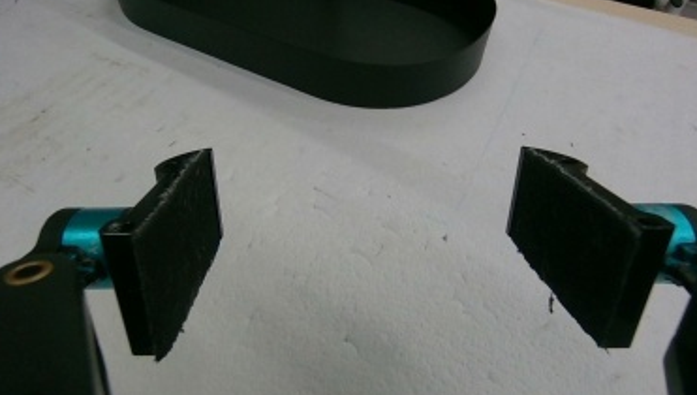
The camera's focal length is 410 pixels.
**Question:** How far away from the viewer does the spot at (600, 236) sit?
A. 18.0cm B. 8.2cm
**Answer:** B

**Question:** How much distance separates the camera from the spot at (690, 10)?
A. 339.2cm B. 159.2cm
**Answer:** B

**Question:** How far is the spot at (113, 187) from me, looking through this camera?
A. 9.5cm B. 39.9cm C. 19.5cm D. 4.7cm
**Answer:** C

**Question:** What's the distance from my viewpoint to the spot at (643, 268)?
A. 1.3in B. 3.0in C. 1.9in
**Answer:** B

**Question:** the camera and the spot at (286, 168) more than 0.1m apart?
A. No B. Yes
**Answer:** B

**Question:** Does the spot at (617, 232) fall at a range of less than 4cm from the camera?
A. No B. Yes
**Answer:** A

